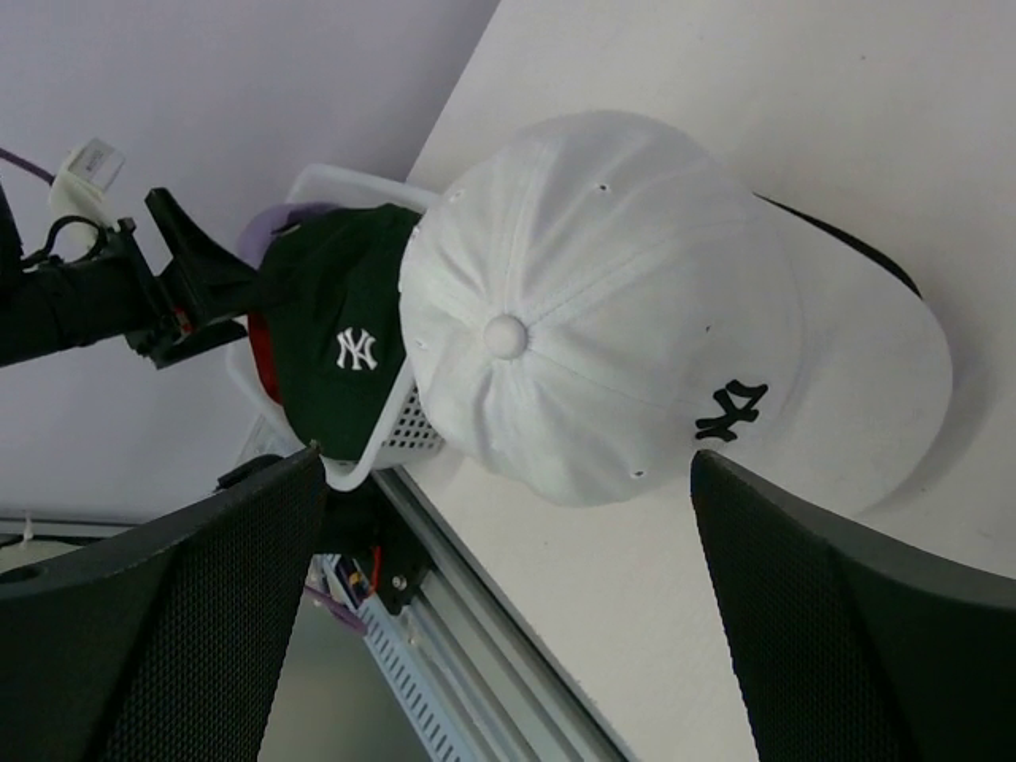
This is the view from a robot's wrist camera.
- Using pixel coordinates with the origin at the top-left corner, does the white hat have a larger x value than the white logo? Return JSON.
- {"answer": "yes"}
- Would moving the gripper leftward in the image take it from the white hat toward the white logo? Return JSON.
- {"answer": "yes"}
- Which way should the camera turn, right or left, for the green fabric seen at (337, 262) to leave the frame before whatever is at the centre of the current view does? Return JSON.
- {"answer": "right"}
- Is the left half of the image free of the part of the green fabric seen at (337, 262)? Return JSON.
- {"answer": "no"}
